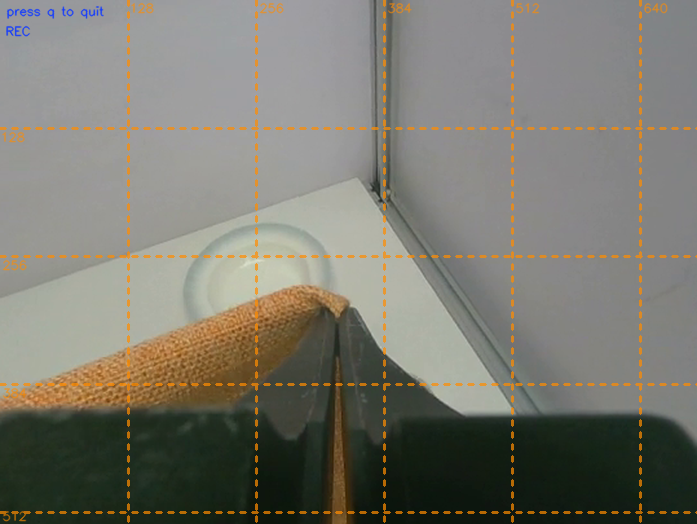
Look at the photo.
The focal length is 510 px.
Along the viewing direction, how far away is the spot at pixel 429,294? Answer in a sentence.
It's 71.1 centimetres away.

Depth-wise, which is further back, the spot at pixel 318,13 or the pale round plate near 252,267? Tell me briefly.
Probably the pale round plate near 252,267.

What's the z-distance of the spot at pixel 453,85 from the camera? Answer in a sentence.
I'd say 59.1 centimetres.

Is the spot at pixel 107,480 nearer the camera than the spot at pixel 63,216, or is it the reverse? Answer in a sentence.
The closer one is the spot at pixel 107,480.

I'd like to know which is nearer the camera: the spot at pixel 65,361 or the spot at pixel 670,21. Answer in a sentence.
The closer one is the spot at pixel 670,21.

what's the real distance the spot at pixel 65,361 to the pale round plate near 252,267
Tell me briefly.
Best guess: 28.1 centimetres.

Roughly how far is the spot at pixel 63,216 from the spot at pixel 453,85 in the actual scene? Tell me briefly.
Looks like 55.0 centimetres.

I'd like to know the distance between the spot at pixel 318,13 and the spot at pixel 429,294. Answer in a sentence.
It comes to 39.8 centimetres.

